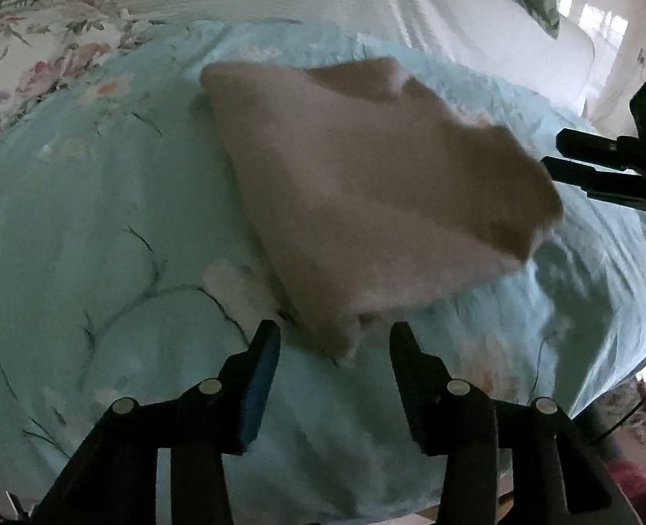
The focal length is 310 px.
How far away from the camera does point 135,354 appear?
12.4 cm

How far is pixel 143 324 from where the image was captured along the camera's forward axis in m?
0.13

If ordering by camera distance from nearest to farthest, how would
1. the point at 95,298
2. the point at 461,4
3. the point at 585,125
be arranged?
the point at 95,298 < the point at 461,4 < the point at 585,125

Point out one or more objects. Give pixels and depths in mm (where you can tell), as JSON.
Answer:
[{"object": "bedspread", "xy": [67, 239]}, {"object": "garment", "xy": [370, 209], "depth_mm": 166}]

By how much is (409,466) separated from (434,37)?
0.74 meters

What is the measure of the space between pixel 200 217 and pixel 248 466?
0.478 ft

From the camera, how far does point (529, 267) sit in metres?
0.21

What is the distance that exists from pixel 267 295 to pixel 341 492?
0.11 m

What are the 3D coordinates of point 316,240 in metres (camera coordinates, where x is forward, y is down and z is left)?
(0.149, -0.011, 0.003)

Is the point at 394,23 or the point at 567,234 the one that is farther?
the point at 394,23

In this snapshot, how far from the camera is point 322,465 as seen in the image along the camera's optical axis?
11.4 cm

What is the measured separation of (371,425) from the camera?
128 millimetres

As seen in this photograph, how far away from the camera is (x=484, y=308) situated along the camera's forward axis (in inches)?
6.95

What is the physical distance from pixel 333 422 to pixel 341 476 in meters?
0.03

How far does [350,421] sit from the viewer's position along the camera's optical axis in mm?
127

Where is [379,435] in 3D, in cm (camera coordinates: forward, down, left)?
(12.6, 8.1, -2.6)

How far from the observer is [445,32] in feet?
1.65

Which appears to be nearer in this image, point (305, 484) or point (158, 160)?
point (305, 484)
